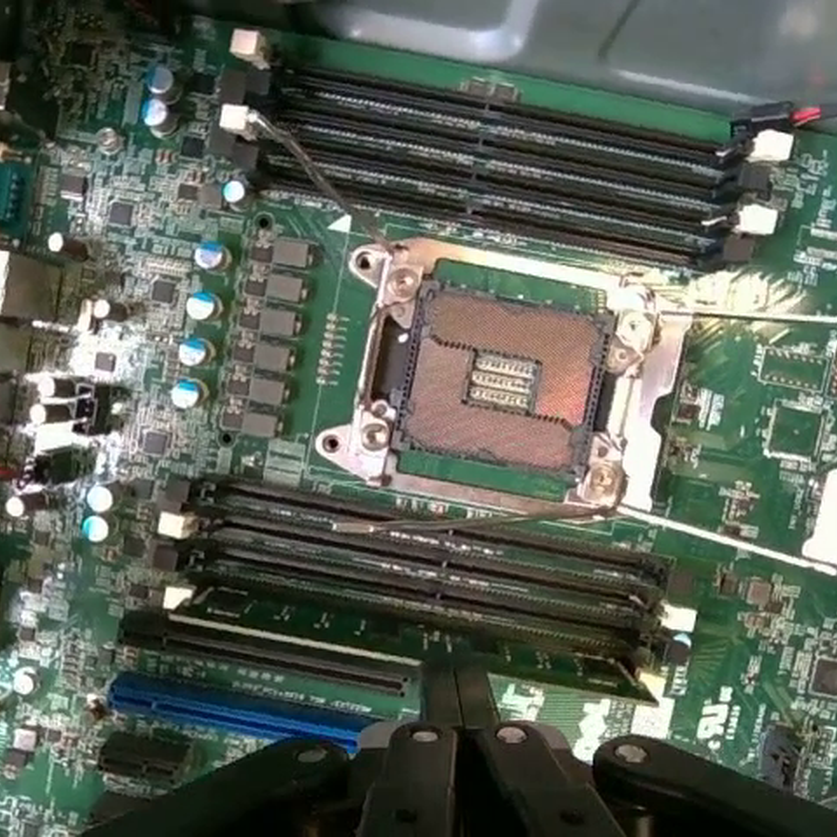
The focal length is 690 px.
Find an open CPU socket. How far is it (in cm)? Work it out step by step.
Position in the image: (497, 374)
Endpoints: (604, 514), (647, 274)
Apparent size = √((647 - 604)² + (514 - 274)²) = 244 px
Real size ≈ 7.4 cm
Distance from the camera = focal length × real size / apparent size = 690 × 7.4 / 244 = 20.9 cm
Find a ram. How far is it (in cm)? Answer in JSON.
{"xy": [562, 658], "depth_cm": 20.6}
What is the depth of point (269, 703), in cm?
21.5
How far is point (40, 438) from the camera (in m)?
0.212
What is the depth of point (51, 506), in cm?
21.4
